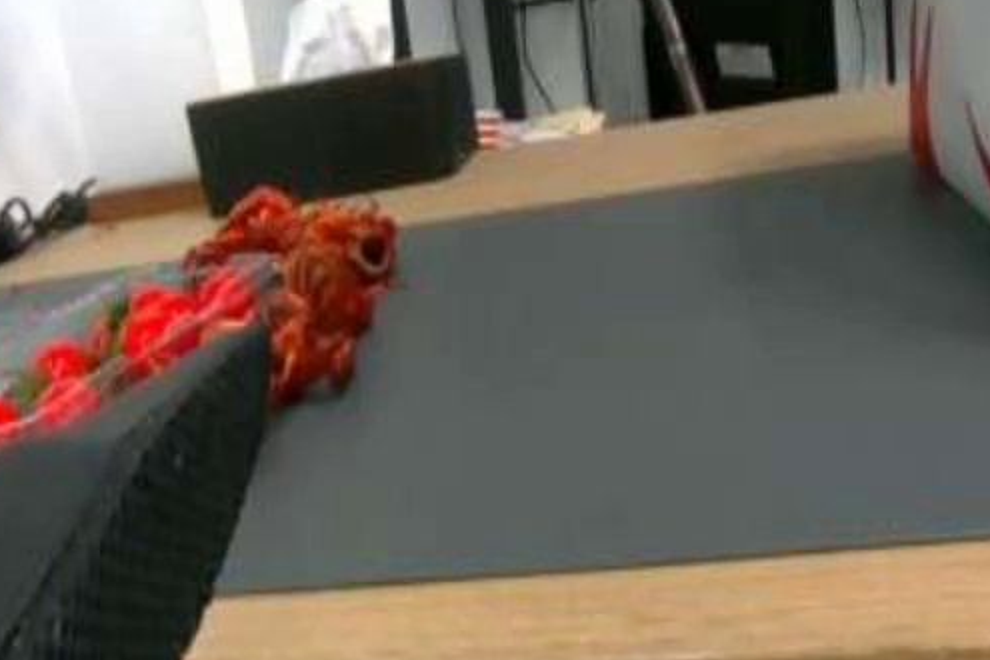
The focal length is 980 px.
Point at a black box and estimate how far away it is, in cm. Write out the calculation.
Position in the image: (383, 127)
Edges: (198, 161), (472, 110)
Apparent size = √((472 − 198)² + (161 − 110)²) = 279 px
Real size ≈ 23.8 cm
Distance from the camera = focal length × real size / apparent size = 980 × 23.8 / 279 = 83.6 cm
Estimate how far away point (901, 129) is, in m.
0.69
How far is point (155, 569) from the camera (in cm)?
9.1
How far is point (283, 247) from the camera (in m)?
0.62
